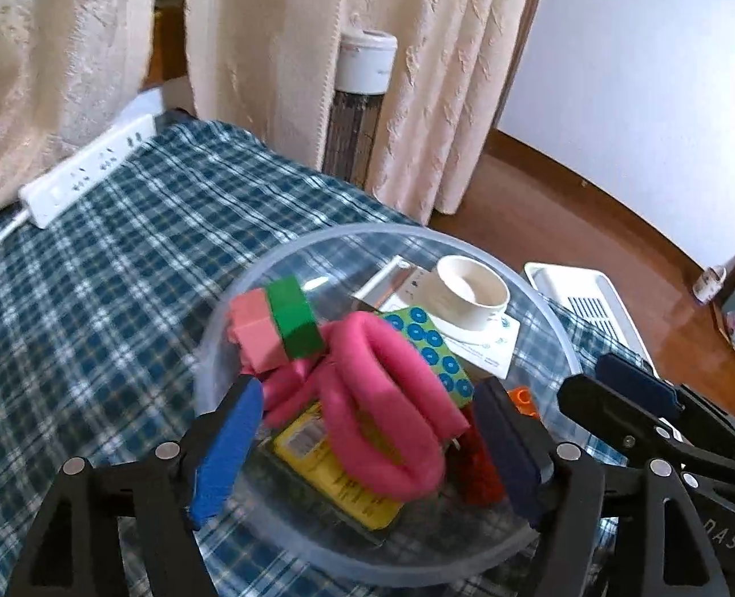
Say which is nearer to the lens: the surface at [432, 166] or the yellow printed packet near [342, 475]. The yellow printed packet near [342, 475] is closer.
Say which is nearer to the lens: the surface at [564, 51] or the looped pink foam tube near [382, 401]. The looped pink foam tube near [382, 401] is closer.
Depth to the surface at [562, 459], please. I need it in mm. Somewhere near 69 mm.
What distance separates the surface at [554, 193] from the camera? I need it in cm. 205.7 cm or so.
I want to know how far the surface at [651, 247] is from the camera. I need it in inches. Around 76.3 in.
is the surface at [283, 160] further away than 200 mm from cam yes
